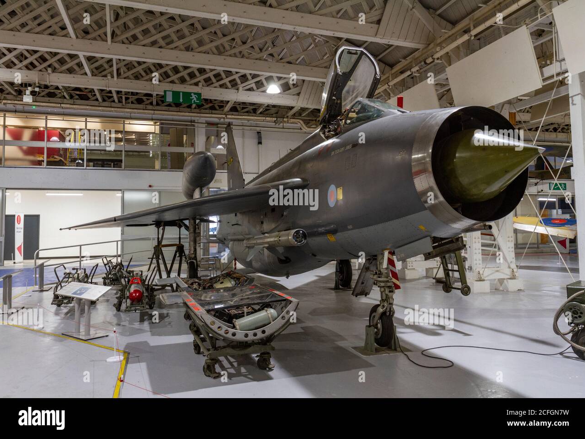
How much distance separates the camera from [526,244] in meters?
24.4

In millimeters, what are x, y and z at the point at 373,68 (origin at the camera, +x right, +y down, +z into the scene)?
(1169, -2188, 5152)

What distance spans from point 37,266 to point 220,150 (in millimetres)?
12220

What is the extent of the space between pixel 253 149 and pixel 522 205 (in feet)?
63.2

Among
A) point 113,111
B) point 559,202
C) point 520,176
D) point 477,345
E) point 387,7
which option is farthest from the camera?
point 559,202

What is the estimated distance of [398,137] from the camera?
359cm

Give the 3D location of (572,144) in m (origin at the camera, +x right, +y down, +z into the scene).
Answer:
(4.82, -1.29, 6.12)

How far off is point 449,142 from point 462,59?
24.8 ft

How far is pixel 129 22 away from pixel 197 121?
7.96 metres

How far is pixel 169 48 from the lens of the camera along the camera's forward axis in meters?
11.6

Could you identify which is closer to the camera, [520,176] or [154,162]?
[520,176]

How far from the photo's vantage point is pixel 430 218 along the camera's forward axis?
11.1 feet

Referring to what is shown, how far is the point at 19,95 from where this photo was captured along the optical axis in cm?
1674

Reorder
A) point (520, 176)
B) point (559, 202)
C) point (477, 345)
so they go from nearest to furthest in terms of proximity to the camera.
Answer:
point (520, 176) < point (477, 345) < point (559, 202)

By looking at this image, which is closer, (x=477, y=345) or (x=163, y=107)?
(x=477, y=345)

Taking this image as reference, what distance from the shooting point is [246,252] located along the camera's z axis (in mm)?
8347

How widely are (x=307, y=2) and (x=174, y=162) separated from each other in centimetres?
1220

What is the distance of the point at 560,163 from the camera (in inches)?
976

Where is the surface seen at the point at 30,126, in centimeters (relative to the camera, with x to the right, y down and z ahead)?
(-1336, -475, 1818)

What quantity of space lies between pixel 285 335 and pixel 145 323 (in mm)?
2827

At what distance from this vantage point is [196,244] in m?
8.45

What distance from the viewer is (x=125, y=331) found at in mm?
5990
